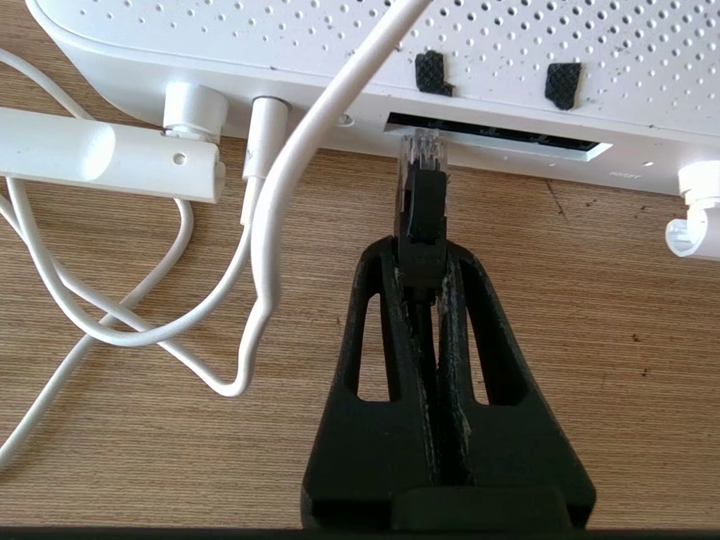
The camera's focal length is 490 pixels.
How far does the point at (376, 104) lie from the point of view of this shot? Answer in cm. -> ~11.6cm.
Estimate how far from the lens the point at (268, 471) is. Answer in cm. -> ~13.1cm.
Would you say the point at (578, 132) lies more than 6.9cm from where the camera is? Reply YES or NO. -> YES.
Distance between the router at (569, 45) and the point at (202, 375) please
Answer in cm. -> ~12.3cm.
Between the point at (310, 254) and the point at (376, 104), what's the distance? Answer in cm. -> ~4.7cm.
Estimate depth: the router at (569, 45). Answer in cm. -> ~11.6cm.
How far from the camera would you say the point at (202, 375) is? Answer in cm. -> ~12.7cm.
